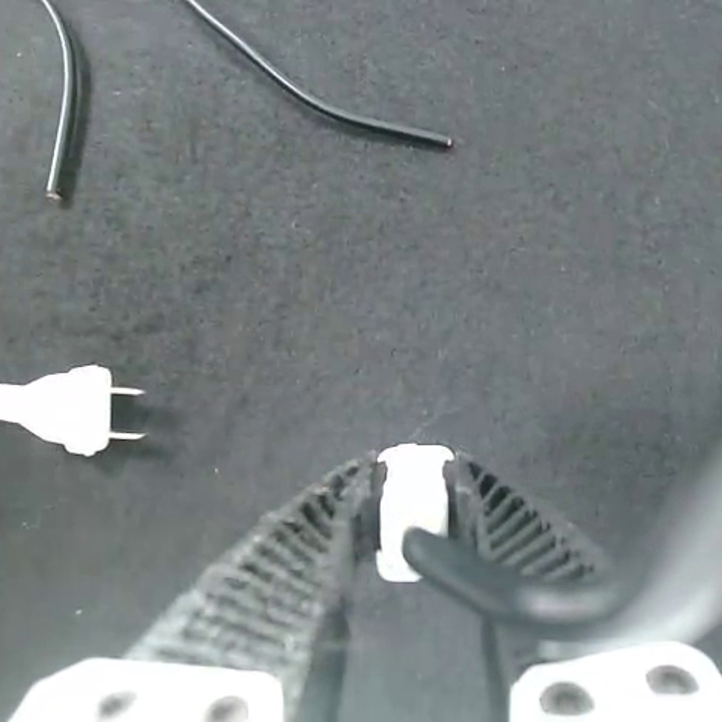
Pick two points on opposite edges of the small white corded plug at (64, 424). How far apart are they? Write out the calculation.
Physical span ≈ 2.2 cm
Edges: (57, 375), (69, 452)
Apparent span = √((69 − 57)² + (452 − 375)²) = 78 px
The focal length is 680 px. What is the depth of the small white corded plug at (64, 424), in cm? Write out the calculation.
Distance = focal length × physical span / apparent span = 680 × 2.2 / 78 = 19.2 cm
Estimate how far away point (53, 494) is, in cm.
19.2
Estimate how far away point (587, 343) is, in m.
0.205
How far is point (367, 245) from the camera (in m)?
0.209
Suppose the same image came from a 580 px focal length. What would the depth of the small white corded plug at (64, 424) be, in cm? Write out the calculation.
Distance = focal length × physical span / apparent span = 580 × 2.2 / 78 = 16.4 cm
